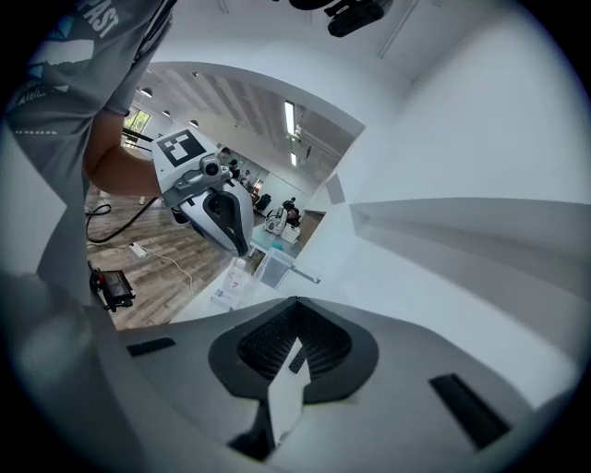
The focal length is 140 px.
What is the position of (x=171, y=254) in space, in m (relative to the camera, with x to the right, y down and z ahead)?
(-1.573, 0.266, 1.384)

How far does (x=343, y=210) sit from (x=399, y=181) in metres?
0.46

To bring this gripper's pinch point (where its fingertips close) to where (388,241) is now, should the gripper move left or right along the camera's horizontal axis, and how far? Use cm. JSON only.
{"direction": "right", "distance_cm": 43.2}

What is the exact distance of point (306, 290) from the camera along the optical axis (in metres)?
0.70

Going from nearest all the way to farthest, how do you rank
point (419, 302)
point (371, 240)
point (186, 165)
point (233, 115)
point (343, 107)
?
point (186, 165), point (419, 302), point (371, 240), point (343, 107), point (233, 115)

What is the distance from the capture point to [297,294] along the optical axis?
72.1 cm

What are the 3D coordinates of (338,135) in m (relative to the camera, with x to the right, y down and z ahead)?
(0.847, -2.032, 2.496)

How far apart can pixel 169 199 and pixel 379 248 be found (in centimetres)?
75.8

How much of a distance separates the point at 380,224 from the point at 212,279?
183.5cm

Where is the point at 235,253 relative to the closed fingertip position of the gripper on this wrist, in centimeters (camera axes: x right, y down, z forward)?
(-7.0, -2.8, 5.5)

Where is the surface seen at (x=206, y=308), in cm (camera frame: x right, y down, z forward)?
(-35.5, 29.2, 45.0)

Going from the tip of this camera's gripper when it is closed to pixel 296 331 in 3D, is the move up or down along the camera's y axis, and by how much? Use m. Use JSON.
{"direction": "down", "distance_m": 0.027}

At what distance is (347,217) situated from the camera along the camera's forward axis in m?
0.91

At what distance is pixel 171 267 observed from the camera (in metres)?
1.24

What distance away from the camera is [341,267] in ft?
2.86

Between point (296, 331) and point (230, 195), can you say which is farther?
point (230, 195)

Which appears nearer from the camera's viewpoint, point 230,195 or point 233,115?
point 230,195

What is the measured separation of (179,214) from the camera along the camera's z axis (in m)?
0.18

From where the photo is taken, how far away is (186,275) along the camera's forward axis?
4.275ft

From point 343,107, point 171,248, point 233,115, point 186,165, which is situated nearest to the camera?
point 186,165

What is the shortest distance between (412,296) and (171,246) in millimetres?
2354

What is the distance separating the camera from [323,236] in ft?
3.07

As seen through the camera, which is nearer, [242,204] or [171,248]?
[242,204]

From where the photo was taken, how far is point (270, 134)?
16.225ft

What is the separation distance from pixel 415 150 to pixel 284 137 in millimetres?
5267

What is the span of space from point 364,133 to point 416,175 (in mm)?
731

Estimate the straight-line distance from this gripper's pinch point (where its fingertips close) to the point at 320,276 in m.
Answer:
0.61
